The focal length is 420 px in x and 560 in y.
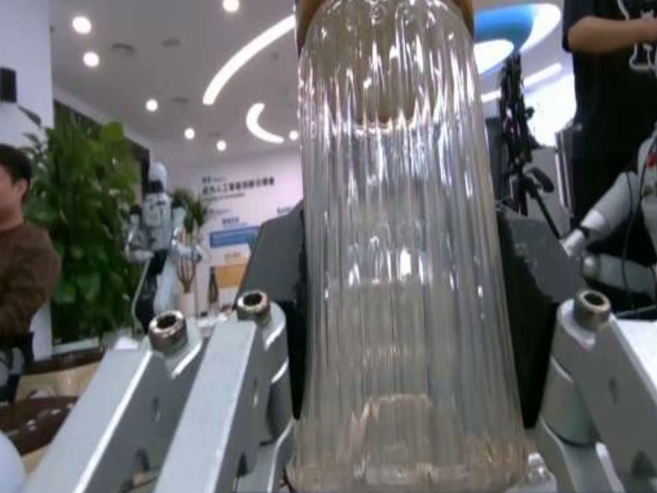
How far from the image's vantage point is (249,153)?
6004 mm

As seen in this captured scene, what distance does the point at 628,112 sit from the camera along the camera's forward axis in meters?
1.356

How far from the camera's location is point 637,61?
132.0cm

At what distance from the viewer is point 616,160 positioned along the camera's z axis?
4.574 feet

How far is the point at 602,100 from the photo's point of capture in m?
1.402

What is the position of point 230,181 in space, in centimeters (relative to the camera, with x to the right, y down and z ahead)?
(-135.9, -68.4, 596.3)

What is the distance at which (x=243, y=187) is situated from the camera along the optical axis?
5.940 meters

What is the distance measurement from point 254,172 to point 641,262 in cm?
515.8

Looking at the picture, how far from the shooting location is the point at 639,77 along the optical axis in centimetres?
132.4

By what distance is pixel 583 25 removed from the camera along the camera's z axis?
1.396 metres

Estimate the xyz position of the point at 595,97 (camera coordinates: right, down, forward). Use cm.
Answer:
(95.7, -39.9, 142.3)

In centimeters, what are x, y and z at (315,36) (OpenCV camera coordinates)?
(-0.4, -4.6, 12.1)

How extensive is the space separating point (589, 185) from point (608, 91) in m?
0.252

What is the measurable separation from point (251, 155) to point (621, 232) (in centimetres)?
517.4

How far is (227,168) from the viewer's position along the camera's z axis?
598.9 cm
